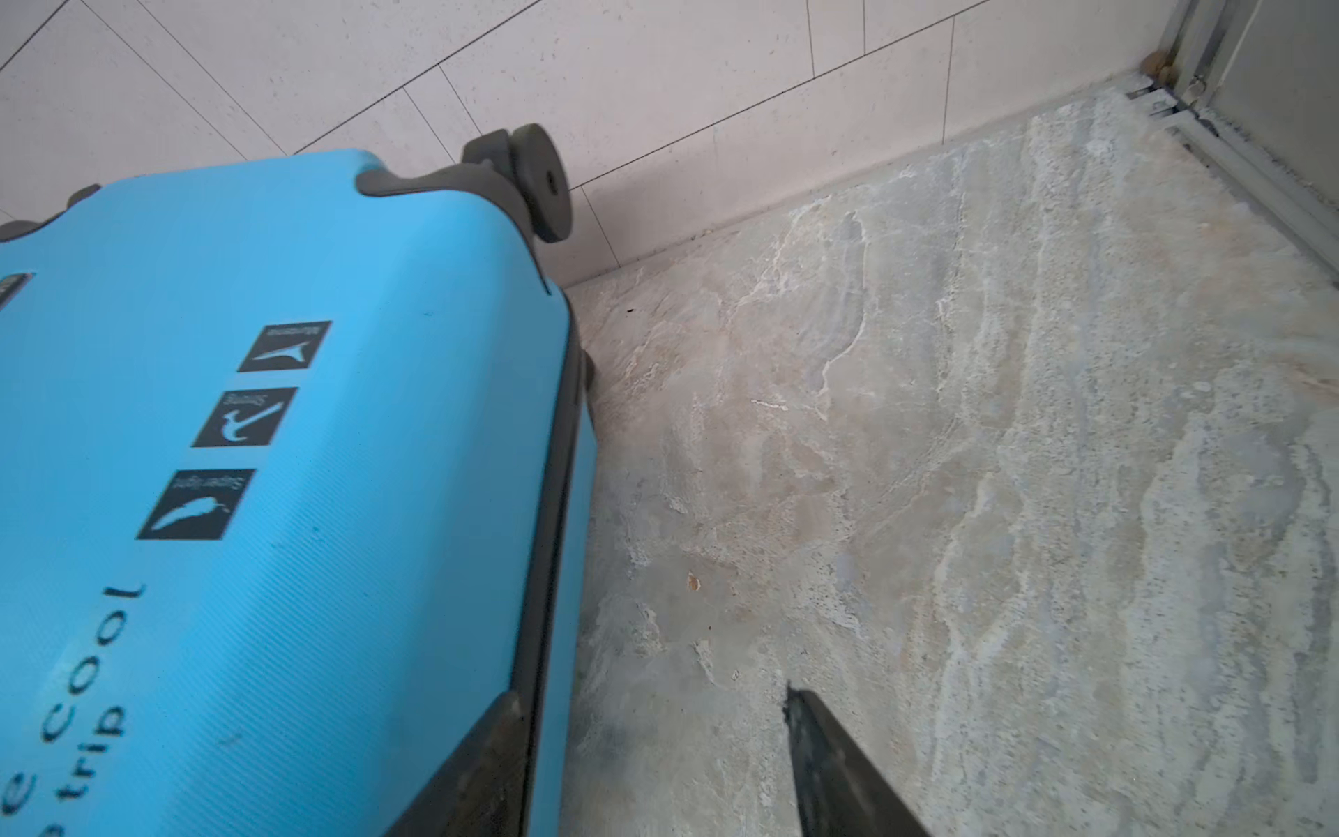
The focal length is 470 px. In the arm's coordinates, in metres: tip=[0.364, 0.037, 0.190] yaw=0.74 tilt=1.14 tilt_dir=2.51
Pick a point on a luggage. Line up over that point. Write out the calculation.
Luggage: pixel (300, 437)
Going straight down, the gripper lands at: (785, 773)
Gap right in the image: about -0.082 m
Gap up in the image: about 0.063 m
Image right, in the arm's axes = (cos(yaw), sin(yaw)) = (cos(0.74), sin(0.74)) = (0.738, 0.674)
Image up, in the arm's axes = (-sin(yaw), cos(yaw)) = (-0.674, 0.738)
Move = gap right * image right + gap up * image up = -0.082 * (0.738, 0.674) + 0.063 * (-0.674, 0.738) = (-0.103, -0.009) m
Target = tip + move = (0.364, 0.037) + (-0.103, -0.009) = (0.261, 0.028) m
Distance to move = sqrt((-0.103)^2 + (-0.009)^2) = 0.103 m
Lined up before the move (within 0.02 m)? 0.103 >= 0.02, so no
